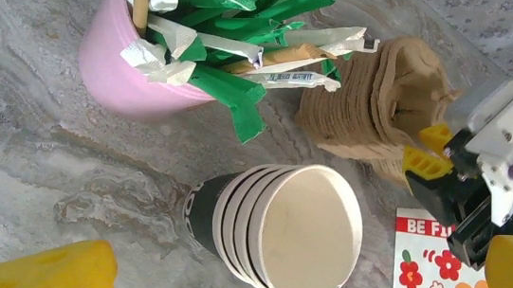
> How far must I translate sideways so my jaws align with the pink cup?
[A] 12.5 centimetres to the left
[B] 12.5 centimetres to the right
[A] 12.5 centimetres to the left
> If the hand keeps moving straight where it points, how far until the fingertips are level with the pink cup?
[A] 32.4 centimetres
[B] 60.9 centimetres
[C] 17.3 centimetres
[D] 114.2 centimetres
[C] 17.3 centimetres
